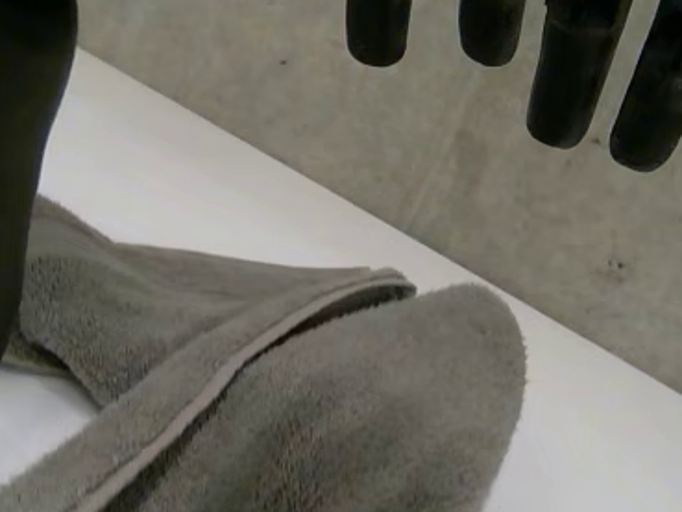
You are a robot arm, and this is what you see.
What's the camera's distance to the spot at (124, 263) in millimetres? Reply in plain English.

The picture puts the spot at (124, 263) at a depth of 413 mm.

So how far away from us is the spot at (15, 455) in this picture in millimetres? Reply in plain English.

The spot at (15, 455) appears at a camera distance of 278 mm.

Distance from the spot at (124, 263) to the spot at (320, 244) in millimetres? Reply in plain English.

The real-world distance between the spot at (320, 244) and the spot at (124, 263) is approximately 258 mm.

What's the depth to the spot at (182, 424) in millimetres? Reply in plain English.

Looking through the camera, the spot at (182, 424) is about 235 mm away.

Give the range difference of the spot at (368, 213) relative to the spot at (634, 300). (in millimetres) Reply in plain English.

The distance from the camera to the spot at (368, 213) exceeds that to the spot at (634, 300) by 121 mm.

